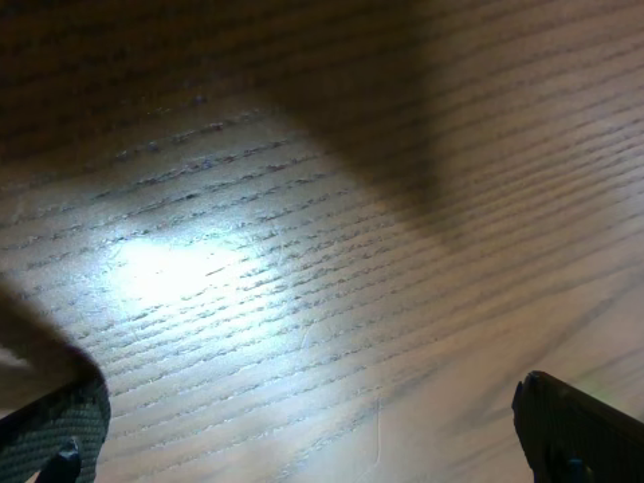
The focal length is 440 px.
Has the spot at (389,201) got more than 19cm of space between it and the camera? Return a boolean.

False

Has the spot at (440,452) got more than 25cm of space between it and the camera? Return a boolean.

False

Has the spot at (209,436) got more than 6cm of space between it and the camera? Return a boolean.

True

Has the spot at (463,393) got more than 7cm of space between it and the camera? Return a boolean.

True

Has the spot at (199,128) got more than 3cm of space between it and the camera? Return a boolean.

True

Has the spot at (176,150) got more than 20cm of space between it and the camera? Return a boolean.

False

